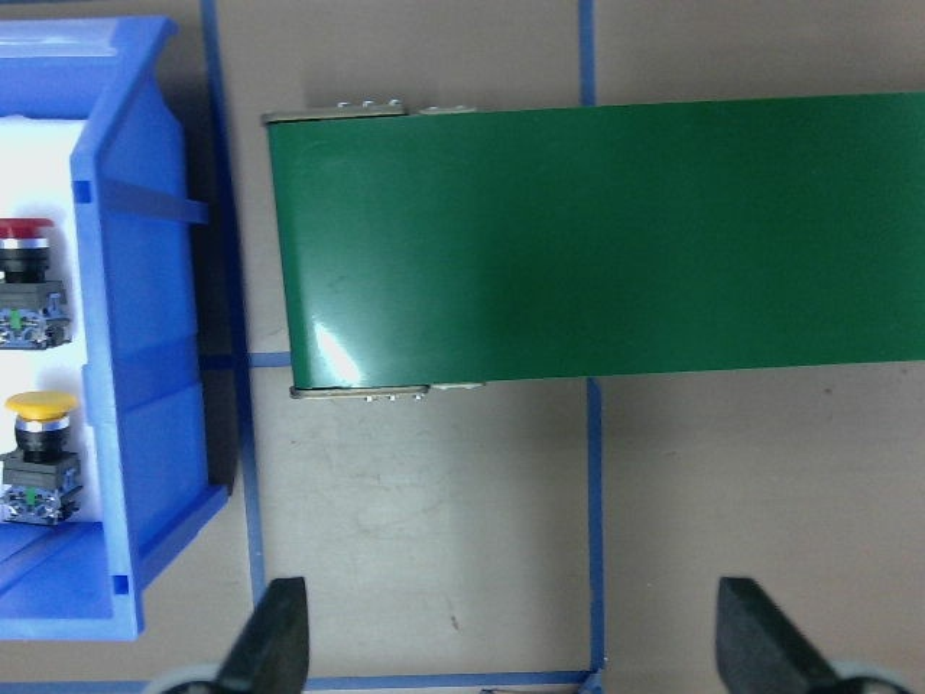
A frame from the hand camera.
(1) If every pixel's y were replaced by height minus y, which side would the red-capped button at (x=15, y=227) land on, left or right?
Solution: left
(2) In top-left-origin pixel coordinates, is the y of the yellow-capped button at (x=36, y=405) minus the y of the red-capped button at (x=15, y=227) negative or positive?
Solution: positive
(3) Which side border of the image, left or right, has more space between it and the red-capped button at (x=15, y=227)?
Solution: right
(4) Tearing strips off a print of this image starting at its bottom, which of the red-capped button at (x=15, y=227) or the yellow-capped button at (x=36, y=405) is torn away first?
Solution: the yellow-capped button
